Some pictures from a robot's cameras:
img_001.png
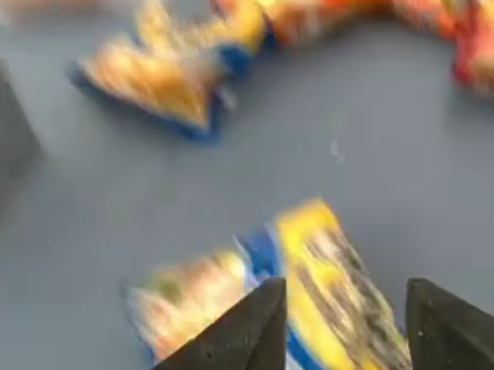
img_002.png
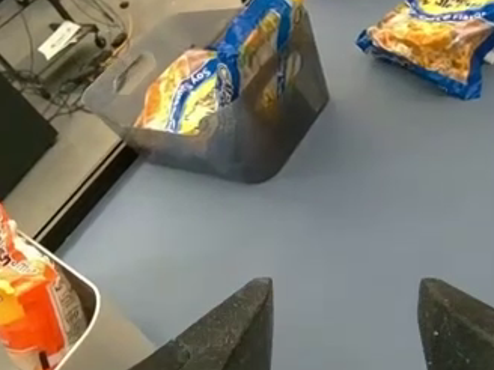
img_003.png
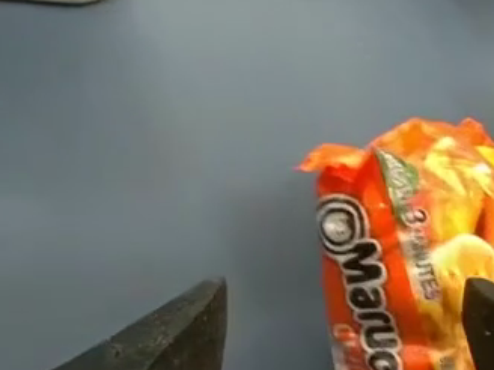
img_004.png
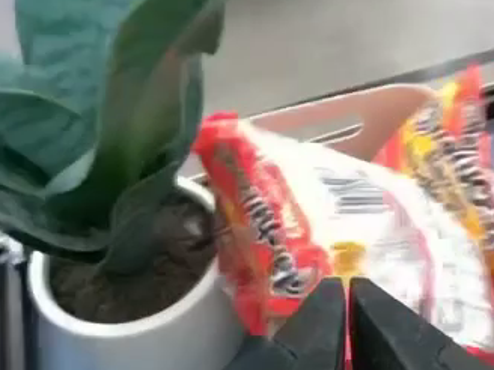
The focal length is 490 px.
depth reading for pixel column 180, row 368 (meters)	0.24
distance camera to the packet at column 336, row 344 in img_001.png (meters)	0.19
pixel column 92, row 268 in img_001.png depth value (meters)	0.29
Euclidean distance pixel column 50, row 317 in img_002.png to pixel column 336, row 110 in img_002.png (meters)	0.27
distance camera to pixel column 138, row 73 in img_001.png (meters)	0.35
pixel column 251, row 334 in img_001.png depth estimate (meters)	0.08
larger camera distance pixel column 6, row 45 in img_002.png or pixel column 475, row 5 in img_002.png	pixel column 6, row 45 in img_002.png
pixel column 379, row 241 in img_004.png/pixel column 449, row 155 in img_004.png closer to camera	pixel column 379, row 241 in img_004.png
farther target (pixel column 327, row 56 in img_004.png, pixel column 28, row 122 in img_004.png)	pixel column 327, row 56 in img_004.png
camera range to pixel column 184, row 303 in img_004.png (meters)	0.21
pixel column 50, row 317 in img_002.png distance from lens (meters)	0.30
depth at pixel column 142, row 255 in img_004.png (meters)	0.23
